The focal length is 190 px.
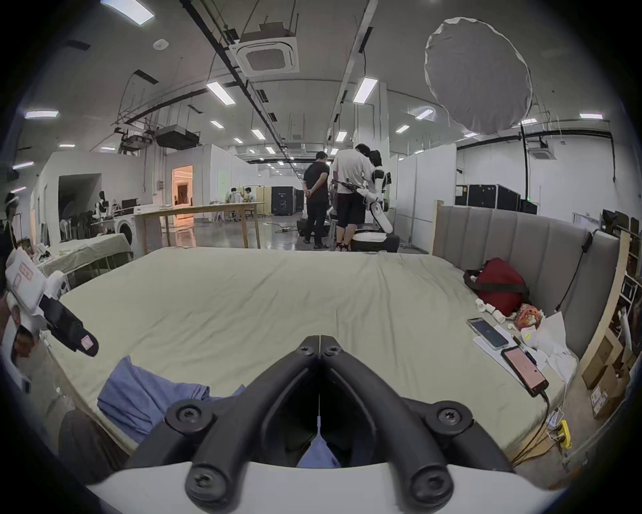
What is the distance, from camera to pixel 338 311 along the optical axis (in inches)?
20.60

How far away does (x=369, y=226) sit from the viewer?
3.007 m

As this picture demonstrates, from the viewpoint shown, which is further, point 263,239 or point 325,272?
point 263,239

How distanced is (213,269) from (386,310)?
29.43 inches

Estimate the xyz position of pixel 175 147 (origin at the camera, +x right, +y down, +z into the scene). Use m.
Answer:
(-5.454, -4.083, 4.905)

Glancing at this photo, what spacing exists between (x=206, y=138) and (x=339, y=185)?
25.856ft

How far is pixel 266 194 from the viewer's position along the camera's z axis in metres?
7.427

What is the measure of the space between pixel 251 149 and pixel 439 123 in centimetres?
822.9

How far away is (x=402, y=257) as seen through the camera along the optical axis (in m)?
1.084

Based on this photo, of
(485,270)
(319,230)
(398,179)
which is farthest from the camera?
(398,179)

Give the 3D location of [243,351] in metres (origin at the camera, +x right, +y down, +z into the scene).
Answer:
(-0.163, 0.197, 0.346)

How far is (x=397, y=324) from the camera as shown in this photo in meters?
0.455

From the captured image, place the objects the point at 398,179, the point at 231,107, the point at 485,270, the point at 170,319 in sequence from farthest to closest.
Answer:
the point at 231,107, the point at 398,179, the point at 485,270, the point at 170,319

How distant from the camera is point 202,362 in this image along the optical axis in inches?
11.55

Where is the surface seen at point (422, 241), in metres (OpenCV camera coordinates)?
(1.749, -0.265, 2.964)

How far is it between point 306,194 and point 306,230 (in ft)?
2.249

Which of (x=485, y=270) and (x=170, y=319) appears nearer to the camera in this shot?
(x=170, y=319)

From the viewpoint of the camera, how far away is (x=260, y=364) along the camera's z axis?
0.316 m

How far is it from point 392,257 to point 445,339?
73.7 cm

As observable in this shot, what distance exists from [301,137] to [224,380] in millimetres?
9520

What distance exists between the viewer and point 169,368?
0.252 meters

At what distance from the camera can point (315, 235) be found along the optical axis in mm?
3042

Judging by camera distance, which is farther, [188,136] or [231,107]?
[231,107]
